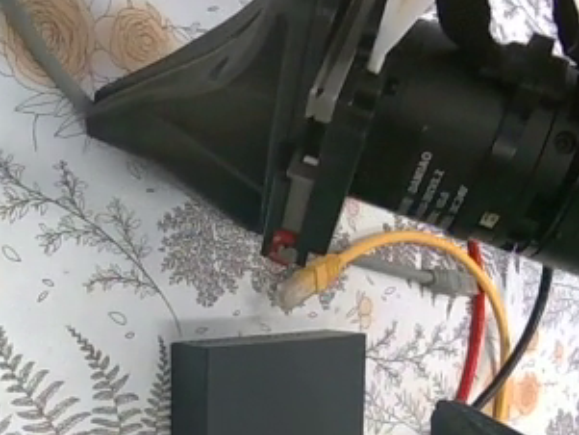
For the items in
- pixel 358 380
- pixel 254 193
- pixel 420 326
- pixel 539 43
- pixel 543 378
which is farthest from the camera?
pixel 543 378

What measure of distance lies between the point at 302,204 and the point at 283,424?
0.128 m

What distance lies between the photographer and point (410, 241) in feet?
1.369

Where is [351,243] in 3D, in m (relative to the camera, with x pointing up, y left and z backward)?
(-0.014, -0.031, -0.397)

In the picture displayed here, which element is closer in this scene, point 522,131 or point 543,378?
point 522,131

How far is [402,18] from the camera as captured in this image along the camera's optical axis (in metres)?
0.191

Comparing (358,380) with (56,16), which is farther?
(358,380)

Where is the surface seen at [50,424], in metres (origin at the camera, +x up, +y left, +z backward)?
(-0.078, 0.090, -0.271)

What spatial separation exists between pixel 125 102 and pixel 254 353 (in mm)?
116

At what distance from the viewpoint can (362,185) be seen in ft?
0.752

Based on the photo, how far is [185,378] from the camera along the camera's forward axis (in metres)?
0.304

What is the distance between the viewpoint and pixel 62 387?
0.276 m

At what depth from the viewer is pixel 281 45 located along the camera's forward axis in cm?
20.8

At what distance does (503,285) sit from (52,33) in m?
0.337

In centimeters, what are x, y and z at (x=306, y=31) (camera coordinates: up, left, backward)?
(4.6, -0.4, -20.0)

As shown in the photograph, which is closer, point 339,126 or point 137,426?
point 339,126

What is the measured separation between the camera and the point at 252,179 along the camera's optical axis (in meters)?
0.256

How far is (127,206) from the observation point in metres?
0.301

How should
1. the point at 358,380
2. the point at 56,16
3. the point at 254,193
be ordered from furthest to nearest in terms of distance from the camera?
the point at 358,380, the point at 56,16, the point at 254,193

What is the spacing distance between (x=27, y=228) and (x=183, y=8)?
0.383 ft

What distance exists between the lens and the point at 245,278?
34.4 cm

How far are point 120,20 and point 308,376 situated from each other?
0.169 metres

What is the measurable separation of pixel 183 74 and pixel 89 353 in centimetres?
11.3
